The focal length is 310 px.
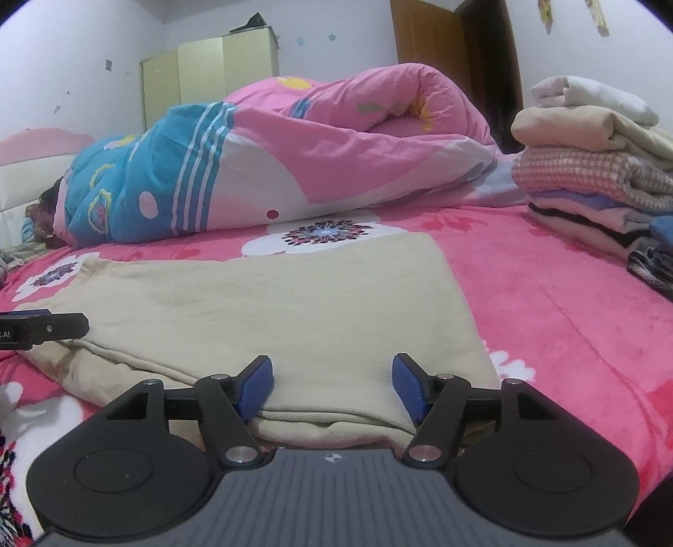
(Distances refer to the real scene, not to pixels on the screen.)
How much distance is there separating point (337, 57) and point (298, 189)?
2454 mm

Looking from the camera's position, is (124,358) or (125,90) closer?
(124,358)

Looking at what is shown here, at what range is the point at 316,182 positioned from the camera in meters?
0.496

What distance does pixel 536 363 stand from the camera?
0.486 feet

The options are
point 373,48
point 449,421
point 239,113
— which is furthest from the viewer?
point 373,48

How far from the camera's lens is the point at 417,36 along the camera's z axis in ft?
6.120

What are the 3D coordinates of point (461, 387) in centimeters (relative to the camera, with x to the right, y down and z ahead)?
(3.9, 3.0, 8.6)

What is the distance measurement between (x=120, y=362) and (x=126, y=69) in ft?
8.722

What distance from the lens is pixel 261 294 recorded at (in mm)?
211

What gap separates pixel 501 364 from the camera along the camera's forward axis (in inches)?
6.06

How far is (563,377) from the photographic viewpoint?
0.434ft

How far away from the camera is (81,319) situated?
0.586ft

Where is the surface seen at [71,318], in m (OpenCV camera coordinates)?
(-0.191, 0.023, 0.169)

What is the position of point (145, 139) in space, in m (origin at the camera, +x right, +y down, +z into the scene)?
(-0.415, -0.327, 0.545)

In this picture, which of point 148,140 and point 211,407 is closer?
point 211,407

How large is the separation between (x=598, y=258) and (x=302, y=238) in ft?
1.412

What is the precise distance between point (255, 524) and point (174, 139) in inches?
24.32

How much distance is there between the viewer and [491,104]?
2.179m

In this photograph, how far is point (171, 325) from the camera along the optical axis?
191mm

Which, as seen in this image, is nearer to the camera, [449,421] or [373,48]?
[449,421]

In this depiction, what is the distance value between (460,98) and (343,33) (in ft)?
7.706

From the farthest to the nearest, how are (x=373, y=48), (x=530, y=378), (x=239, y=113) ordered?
(x=373, y=48) > (x=239, y=113) > (x=530, y=378)

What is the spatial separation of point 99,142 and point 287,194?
94.5 cm
